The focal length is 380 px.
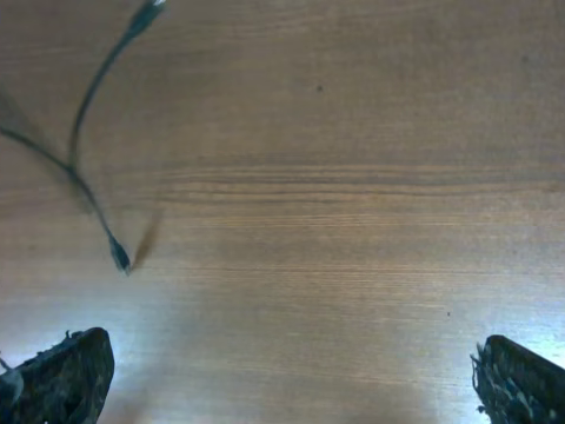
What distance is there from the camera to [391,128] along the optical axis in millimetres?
360

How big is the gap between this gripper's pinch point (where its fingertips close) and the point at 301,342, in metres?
0.302

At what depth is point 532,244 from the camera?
33.0 centimetres

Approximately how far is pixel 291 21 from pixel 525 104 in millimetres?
236

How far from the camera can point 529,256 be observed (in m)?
0.331

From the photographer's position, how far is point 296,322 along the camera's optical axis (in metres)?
0.383

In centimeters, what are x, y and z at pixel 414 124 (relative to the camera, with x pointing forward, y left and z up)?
(35.5, -12.5, 8.3)

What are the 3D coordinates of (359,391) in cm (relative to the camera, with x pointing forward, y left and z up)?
(36.8, -7.5, -17.5)

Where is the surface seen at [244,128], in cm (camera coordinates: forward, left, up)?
(39.5, 3.9, 8.5)

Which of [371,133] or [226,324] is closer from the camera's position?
[371,133]

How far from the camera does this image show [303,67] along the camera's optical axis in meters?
0.380

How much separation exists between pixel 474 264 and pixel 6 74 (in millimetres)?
563

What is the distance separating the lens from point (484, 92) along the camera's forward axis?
34.0 centimetres

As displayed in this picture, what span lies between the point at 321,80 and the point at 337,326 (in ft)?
0.796

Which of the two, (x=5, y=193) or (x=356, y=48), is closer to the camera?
(x=356, y=48)

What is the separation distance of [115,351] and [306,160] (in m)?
0.299

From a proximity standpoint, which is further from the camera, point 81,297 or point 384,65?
point 81,297

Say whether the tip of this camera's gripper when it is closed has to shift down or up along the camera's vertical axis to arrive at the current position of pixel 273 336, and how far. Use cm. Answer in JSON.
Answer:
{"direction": "down", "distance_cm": 9.1}

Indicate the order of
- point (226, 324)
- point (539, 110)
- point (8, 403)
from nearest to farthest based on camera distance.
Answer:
point (8, 403), point (539, 110), point (226, 324)

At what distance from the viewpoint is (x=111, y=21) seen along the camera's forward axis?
433mm

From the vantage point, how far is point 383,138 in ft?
1.186

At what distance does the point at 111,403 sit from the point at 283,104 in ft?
1.246

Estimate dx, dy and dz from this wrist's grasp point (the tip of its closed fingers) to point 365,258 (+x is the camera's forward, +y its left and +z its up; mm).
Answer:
(271, -76, -10)

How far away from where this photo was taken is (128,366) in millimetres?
429

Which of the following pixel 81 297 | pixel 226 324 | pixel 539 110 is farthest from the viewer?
pixel 81 297

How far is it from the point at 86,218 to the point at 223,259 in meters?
0.170

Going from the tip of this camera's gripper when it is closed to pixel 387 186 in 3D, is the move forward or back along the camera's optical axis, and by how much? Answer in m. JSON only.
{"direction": "forward", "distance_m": 0.266}
